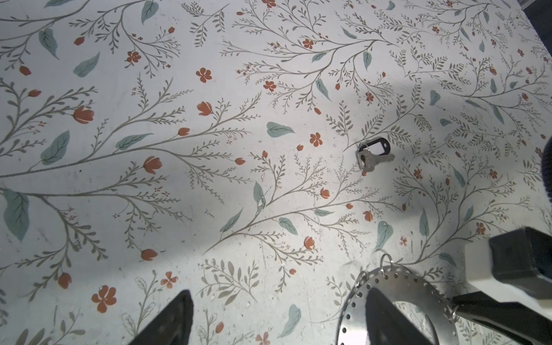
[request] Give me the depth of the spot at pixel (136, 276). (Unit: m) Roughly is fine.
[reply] Maybe 0.17 meters.
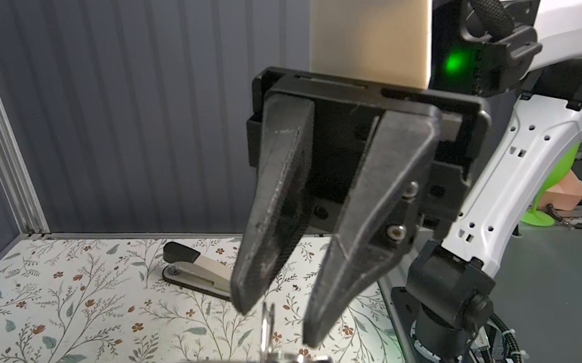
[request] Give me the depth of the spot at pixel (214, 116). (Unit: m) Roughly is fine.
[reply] Maybe 0.65 meters.
